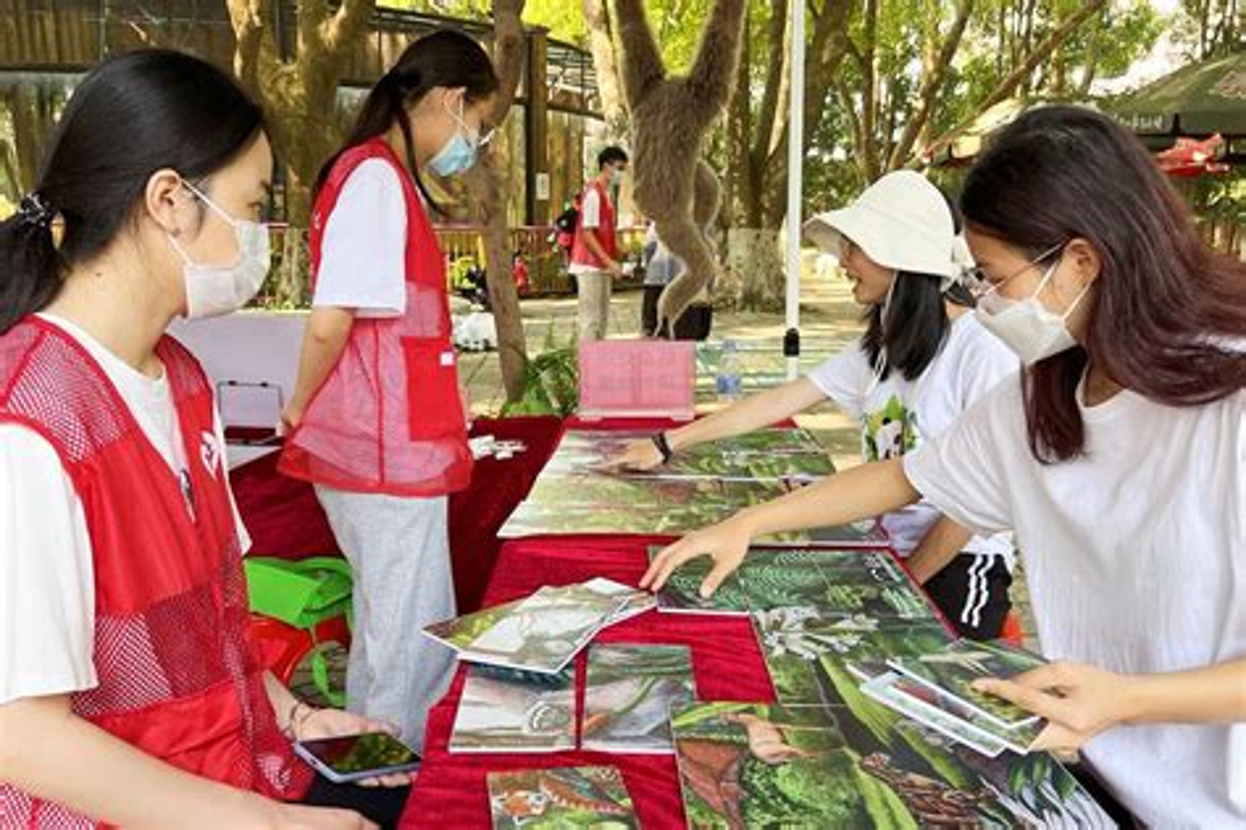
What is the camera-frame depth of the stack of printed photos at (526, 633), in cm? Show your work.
Edges: (460, 660), (652, 595)
Physical size parallel to the image plane ≈ 28.0 cm
Apparent size = √((652 - 460)² + (660 - 595)²) = 203 px
Focal length ≈ 1050 px
Distance = focal length × physical size / apparent size = 1050 × 28.0 / 203 = 144.8 cm
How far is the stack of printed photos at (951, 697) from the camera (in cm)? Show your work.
Edges: (868, 694), (1040, 718)
Physical size parallel to the image plane ≈ 19.9 cm
Apparent size = √((1040 - 868)² + (718 - 694)²) = 174 px
Distance = focal length × physical size / apparent size = 1050 × 19.9 / 174 = 120.1 cm
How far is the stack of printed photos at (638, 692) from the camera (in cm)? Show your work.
Edges: (583, 698), (696, 698)
Physical size parallel to the image plane ≈ 13.6 cm
Apparent size = 696 - 583 = 113 px
Distance = focal length × physical size / apparent size = 1050 × 13.6 / 113 = 126.4 cm
